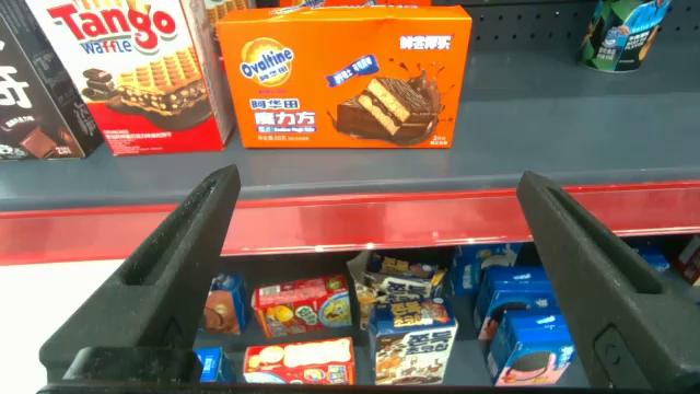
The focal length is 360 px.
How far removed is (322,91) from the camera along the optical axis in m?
0.271

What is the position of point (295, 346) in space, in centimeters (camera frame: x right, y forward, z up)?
(-7.4, 49.3, -20.2)

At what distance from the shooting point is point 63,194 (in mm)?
252

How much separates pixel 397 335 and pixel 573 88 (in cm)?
35.1

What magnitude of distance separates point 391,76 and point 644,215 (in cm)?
21.7

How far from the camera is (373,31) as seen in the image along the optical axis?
243mm

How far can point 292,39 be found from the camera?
24.8 cm

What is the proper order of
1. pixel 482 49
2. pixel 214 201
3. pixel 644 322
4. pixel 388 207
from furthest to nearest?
pixel 482 49, pixel 388 207, pixel 214 201, pixel 644 322

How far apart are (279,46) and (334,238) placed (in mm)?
140

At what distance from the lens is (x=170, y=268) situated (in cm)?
8.3

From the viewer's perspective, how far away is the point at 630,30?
386mm

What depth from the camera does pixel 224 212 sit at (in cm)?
11.4

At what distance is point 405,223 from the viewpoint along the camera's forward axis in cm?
26.2

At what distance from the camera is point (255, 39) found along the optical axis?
248 millimetres

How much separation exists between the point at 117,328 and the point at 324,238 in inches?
7.74

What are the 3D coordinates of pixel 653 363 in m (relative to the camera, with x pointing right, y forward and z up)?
(0.057, 0.067, -0.031)

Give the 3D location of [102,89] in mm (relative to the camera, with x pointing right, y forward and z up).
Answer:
(-188, 271, 83)

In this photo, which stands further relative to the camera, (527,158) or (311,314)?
(311,314)

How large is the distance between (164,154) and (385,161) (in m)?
0.186

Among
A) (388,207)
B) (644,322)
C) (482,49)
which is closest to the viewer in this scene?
(644,322)

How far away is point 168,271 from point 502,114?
33.9 cm

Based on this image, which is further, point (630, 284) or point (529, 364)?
point (529, 364)

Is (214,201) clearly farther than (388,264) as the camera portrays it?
No
